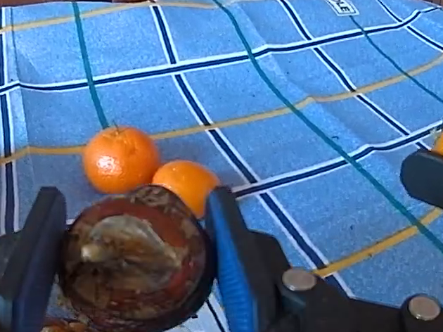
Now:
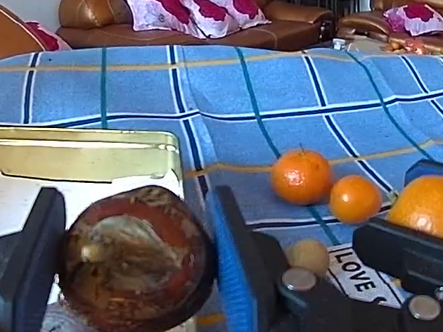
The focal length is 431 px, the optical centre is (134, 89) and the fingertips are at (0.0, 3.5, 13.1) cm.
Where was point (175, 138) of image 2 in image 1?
out of view
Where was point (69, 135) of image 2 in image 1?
out of view
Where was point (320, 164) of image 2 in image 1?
[138, 145]
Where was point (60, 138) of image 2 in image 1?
out of view
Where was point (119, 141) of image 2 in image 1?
out of view
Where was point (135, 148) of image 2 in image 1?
out of view
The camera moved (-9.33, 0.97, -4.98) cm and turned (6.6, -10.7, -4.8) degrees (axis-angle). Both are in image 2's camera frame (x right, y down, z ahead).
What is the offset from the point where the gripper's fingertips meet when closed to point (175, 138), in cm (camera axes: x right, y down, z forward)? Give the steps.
Match in image 1: out of view, so can't triangulate
Depth by eye ≈ 30.6 cm
Right of the camera = (x - centre x) * depth / focal length = (175 - 134) * 30.6 / 431 = 2.9 cm
Down from the camera = (y - centre y) * depth / focal length = (138 - 89) * 30.6 / 431 = 3.5 cm
From the fingertips = (right, down, depth) - fingertips = (2.9, 3.5, 30.6) - (0.0, 3.5, 13.1) = (2.9, 0.0, 17.5) cm
If I closed now, would that point be between the fingertips? no
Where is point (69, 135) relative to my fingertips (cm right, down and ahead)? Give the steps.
Match in image 1: out of view, so can't triangulate
Depth by eye ≈ 32.2 cm
Right of the camera = (x - centre x) * depth / focal length = (69 - 134) * 32.2 / 431 = -4.9 cm
Down from the camera = (y - centre y) * depth / focal length = (135 - 89) * 32.2 / 431 = 3.4 cm
From the fingertips = (right, down, depth) - fingertips = (-4.9, 3.4, 32.2) - (0.0, 3.5, 13.1) = (-4.9, -0.1, 19.1) cm
If I closed now, would that point be between the fingertips? no
